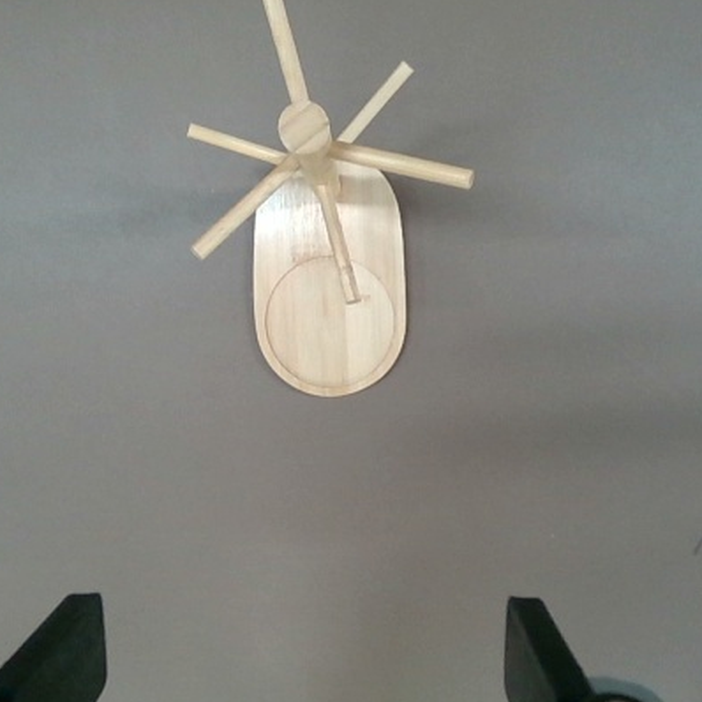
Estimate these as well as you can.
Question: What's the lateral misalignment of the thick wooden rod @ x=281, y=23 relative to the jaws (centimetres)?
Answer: left by 2.5 centimetres

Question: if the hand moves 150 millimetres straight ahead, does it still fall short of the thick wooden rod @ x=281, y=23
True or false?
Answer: true

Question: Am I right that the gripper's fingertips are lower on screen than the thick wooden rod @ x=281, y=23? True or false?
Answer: true

